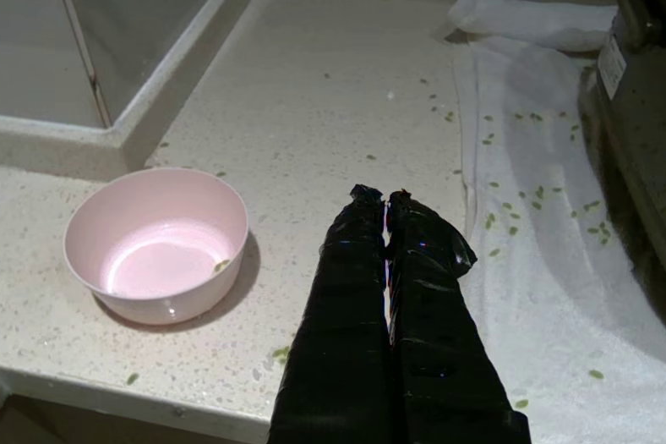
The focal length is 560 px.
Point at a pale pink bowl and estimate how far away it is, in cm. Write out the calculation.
Position in the image: (158, 230)
Opposite edges: (101, 301), (221, 181)
Span in pixels = √((221 − 101)² + (301 − 181)²) = 170 px
Actual span ≈ 11.7 cm
Distance from the camera = focal length × actual span ÷ span in pixels = 560 × 11.7 ÷ 170 = 38.5 cm
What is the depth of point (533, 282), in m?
0.402
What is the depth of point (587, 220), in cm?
44.8
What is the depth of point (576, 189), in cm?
47.2
